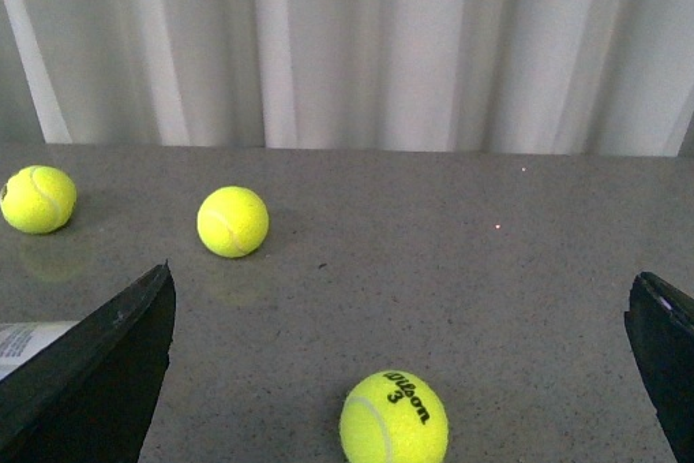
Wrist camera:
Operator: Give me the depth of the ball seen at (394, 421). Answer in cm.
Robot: 30.9
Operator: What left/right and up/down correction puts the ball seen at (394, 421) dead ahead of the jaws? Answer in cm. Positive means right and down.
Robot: [+1.8, +21.3]
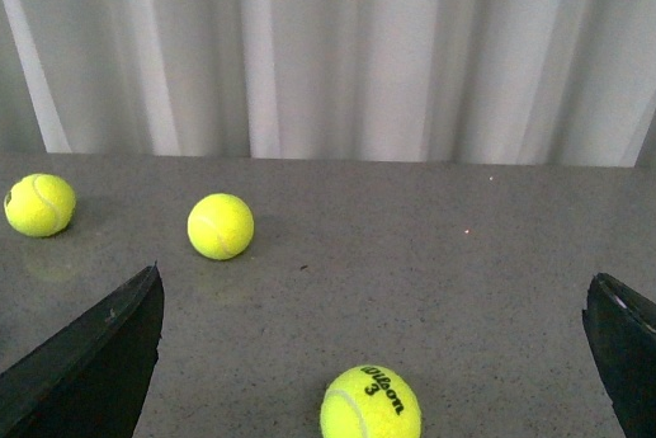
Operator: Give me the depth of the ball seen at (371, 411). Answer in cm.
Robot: 30.8
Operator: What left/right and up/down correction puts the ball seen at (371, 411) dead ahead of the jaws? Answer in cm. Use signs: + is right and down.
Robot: [+2.0, +21.2]
